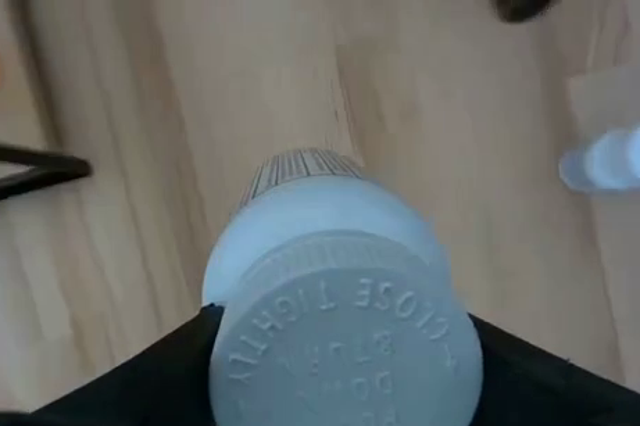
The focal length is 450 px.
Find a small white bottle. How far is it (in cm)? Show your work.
Pixel: (346, 367)
Opposite edges: (219, 332), (466, 313)
Span in pixels = sqrt((466 - 219)^2 + (332 - 313)^2) = 248 px
Physical span ≈ 4.2 cm
Depth = focal length * physical span / span in pixels = 450 * 4.2 / 248 = 7.6 cm
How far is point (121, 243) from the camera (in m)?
0.318
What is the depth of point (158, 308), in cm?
32.0
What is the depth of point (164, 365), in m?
0.073
